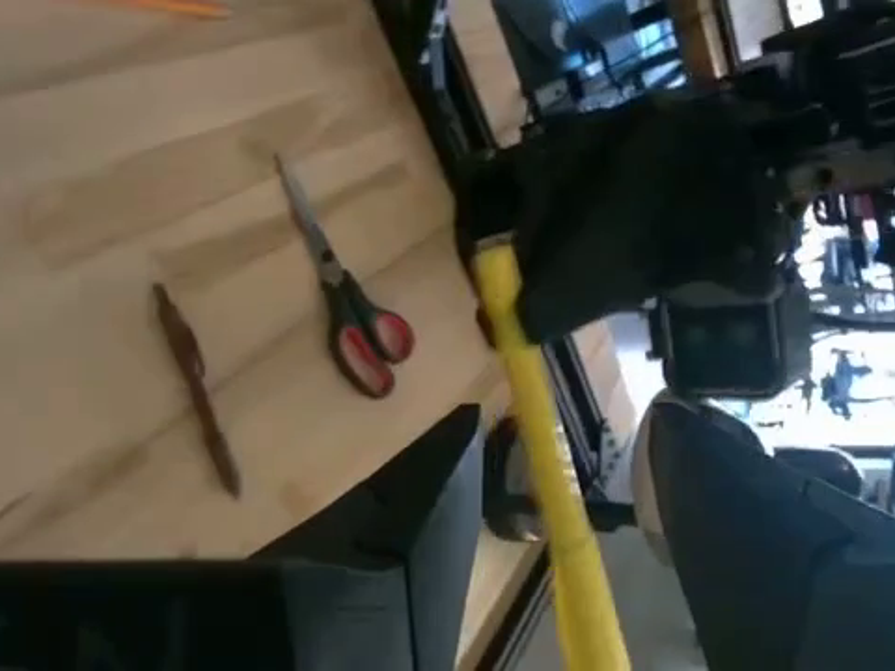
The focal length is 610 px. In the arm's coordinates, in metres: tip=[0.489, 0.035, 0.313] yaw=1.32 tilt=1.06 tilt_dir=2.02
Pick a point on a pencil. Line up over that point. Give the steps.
Pencil: at (545, 487)
Spot straight below the gripper: (15, 460)
Gap right in the picture ≈ 0.030 m
Gap up in the picture ≈ -0.009 m
Picture right, in the arm's axes = (cos(yaw), sin(yaw)) = (cos(1.32), sin(1.32)) = (0.248, 0.969)
Picture up, in the arm's axes = (-sin(yaw), cos(yaw)) = (-0.969, 0.248)
Move = gap right × picture right + gap up × picture up = 0.030 × (0.248, 0.969) + (-0.009) × (-0.969, 0.248) = (0.016, 0.027) m
Goal = tip + move = (0.489, 0.035) + (0.016, 0.027) = (0.505, 0.062) m
Length of the move = √(0.016² + 0.027²) = 0.031 m
Lined up before the move (within 0.02 m)? 0.031 ≥ 0.02, so no
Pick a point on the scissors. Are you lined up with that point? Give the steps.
Scissors: at (349, 308)
Spot straight below the gripper: (15, 460)
Gap right in the picture ≈ 0.183 m
Gap up in the picture ≈ 0.119 m
Picture right, in the arm's axes = (cos(yaw), sin(yaw)) = (cos(1.32), sin(1.32)) = (0.248, 0.969)
Picture up, in the arm's axes = (-sin(yaw), cos(yaw)) = (-0.969, 0.248)
Move = gap right × picture right + gap up × picture up = 0.183 × (0.248, 0.969) + 0.119 × (-0.969, 0.248) = (-0.070, 0.207) m
Goal = tip + move = (0.489, 0.035) + (-0.070, 0.207) = (0.419, 0.242) m
Length of the move = √((-0.070)² + 0.207²) = 0.219 m
Lined up (within 0.02 m)? 0.219 ≥ 0.02, so no
